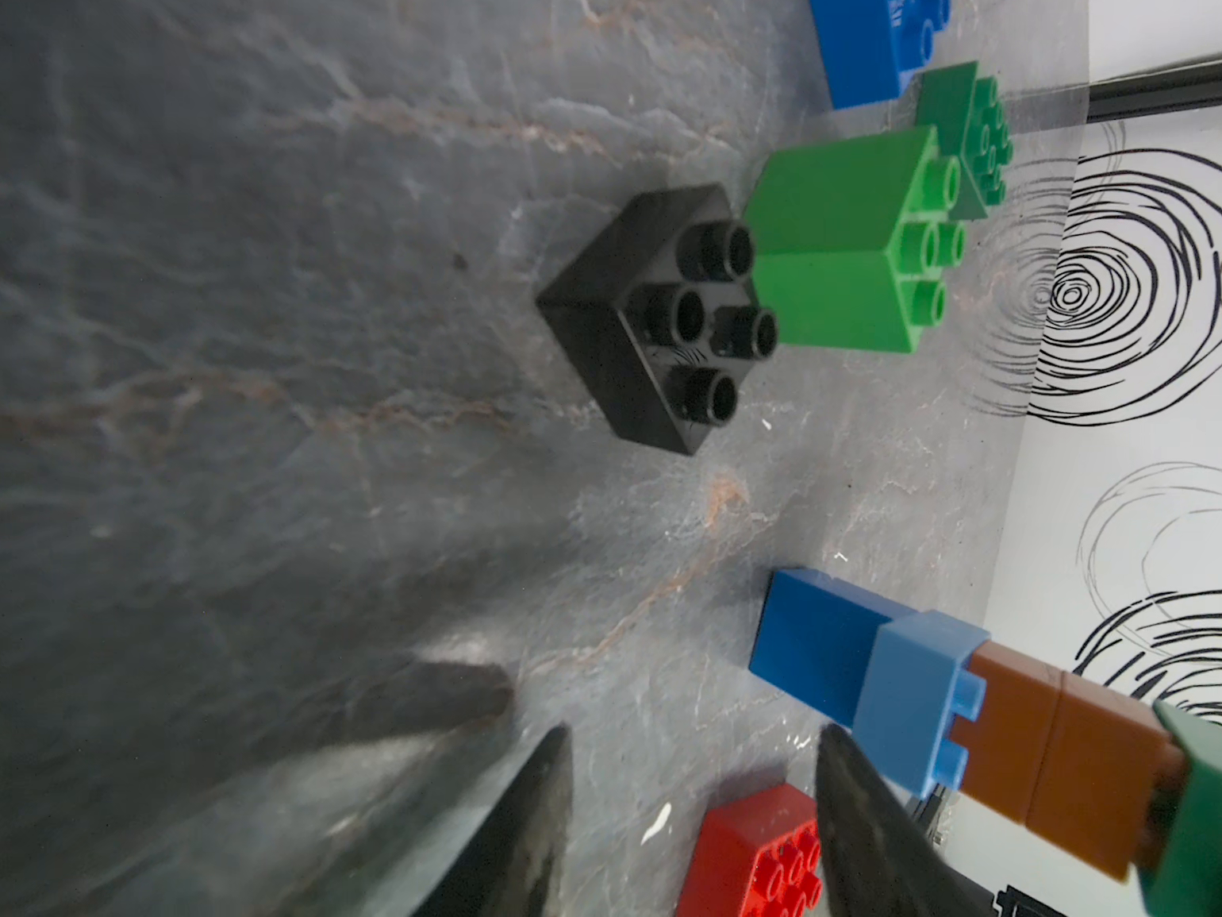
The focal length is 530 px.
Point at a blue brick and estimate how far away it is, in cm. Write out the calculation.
Pixel: (880, 9)
Edges: (818, 38), (949, 15)
Size in the image = √((949 - 818)² + (38 - 15)²) = 133 px
Actual size ≈ 3.5 cm
Distance from the camera = focal length · actual size / size in the image = 530 · 3.5 / 133 = 13.9 cm
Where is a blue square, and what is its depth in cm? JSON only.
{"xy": [922, 687], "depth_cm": 12.5}
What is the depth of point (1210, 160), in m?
0.605
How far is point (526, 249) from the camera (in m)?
0.084
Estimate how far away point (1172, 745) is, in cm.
11.5
